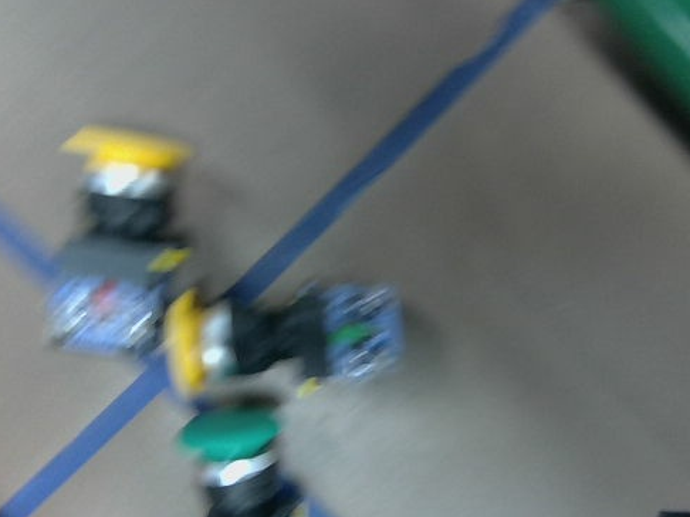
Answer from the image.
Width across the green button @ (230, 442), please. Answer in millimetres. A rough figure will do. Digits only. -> 21
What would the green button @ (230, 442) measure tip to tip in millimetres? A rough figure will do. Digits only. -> 39
